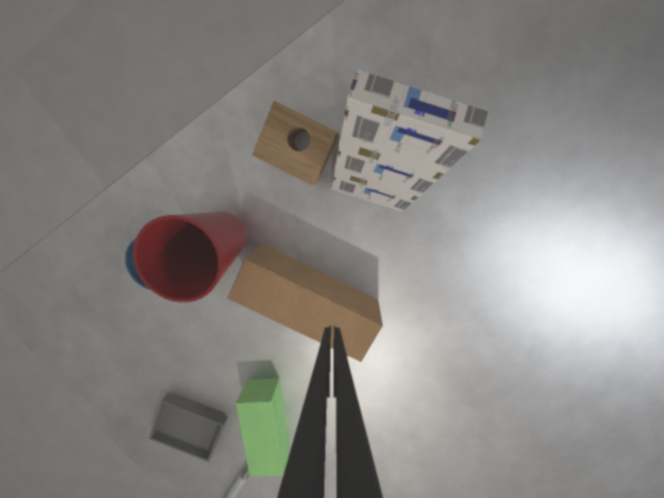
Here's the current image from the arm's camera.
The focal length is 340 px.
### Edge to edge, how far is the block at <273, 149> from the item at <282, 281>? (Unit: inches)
3.5 inches

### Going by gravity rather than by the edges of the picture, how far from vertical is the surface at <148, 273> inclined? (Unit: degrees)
7 degrees

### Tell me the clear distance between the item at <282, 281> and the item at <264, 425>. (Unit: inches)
4.1 inches

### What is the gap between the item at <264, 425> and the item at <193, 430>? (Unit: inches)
1.4 inches

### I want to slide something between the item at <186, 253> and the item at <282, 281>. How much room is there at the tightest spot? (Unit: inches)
0.4 inches

